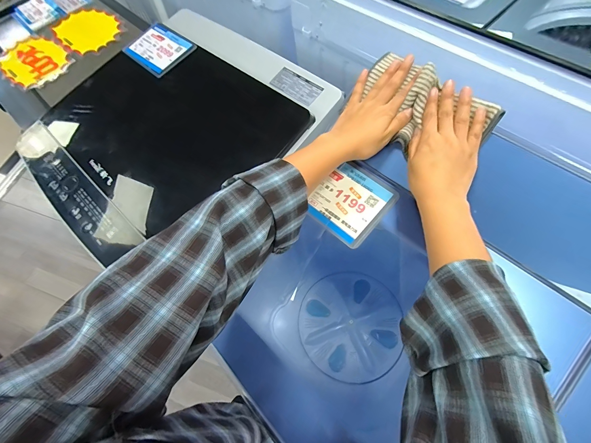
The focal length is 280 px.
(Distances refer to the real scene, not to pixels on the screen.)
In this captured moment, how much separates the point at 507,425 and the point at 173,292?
244 mm

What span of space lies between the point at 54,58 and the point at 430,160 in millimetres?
1064

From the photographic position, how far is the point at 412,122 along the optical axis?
392 millimetres

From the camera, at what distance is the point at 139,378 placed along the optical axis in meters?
0.186

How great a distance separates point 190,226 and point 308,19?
65.2 centimetres

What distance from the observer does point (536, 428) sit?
0.162m

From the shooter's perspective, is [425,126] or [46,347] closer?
[46,347]

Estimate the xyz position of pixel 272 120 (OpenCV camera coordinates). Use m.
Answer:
(-0.044, -0.194, 0.527)

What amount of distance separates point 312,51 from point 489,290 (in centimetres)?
72.0

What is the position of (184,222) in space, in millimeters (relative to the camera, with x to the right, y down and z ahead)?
(-104, 1, 258)

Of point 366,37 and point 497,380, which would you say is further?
point 366,37

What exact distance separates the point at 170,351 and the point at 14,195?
2631 mm

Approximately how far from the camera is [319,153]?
1.127 ft

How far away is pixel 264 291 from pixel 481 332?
820 millimetres

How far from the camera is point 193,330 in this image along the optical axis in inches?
8.40

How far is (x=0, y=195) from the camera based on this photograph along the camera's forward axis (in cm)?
195.2

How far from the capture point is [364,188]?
0.416 metres

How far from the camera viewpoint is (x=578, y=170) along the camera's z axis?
0.511 m

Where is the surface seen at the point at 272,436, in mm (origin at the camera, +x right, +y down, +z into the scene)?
(-29, 265, 339)

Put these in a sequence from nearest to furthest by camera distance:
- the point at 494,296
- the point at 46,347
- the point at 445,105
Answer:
the point at 46,347 → the point at 494,296 → the point at 445,105

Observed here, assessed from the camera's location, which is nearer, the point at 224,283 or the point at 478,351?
the point at 478,351

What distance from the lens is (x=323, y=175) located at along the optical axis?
351mm

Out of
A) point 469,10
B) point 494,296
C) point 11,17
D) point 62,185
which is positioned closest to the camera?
point 494,296
